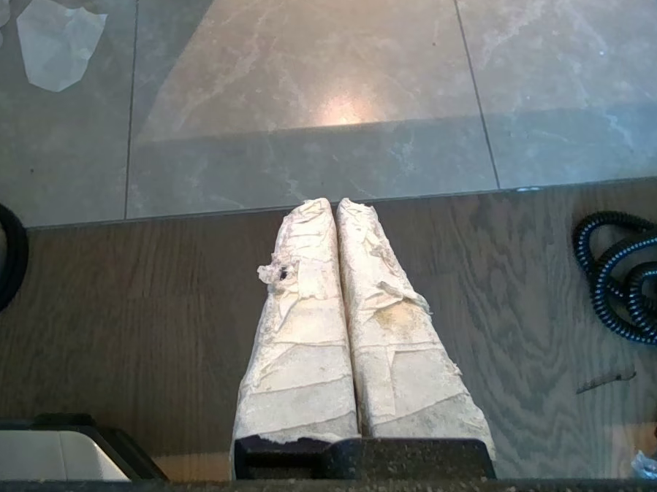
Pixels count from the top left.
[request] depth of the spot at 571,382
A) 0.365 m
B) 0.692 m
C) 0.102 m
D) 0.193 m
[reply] B
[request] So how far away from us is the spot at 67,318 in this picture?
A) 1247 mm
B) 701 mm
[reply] B
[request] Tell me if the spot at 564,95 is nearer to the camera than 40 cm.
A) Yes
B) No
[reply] B
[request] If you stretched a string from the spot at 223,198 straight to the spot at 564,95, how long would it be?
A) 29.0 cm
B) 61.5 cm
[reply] B
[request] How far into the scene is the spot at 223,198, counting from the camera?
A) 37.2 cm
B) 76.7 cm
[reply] B
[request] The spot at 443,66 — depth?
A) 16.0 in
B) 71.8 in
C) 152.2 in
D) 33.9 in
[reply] D
